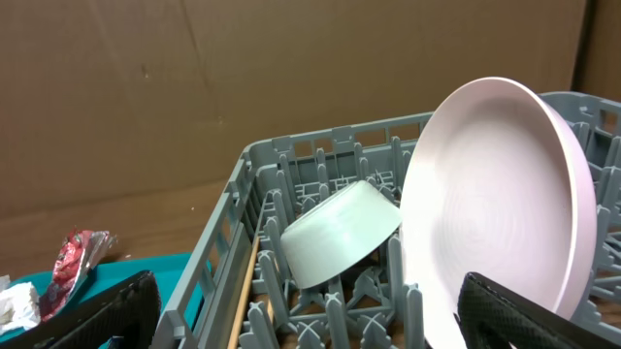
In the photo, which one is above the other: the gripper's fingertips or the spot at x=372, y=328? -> In the photo, the gripper's fingertips are above the spot at x=372, y=328.
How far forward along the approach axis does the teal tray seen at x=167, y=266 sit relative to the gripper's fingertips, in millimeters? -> Still 240 mm.
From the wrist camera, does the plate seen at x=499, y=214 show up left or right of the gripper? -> Should be right.
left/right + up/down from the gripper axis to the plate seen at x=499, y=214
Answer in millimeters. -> In the gripper frame, pointing the fingers straight at the plate seen at x=499, y=214 calls for a shift of 124 mm to the right and 38 mm down.
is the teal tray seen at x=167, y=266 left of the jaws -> yes
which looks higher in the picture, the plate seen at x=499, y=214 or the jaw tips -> The plate seen at x=499, y=214 is higher in the picture.
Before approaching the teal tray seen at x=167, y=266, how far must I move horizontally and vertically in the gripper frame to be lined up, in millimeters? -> It's 180 mm to the left and 202 mm down in the gripper's frame.
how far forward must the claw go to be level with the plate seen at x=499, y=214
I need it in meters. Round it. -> 0.10 m in the pointing direction.
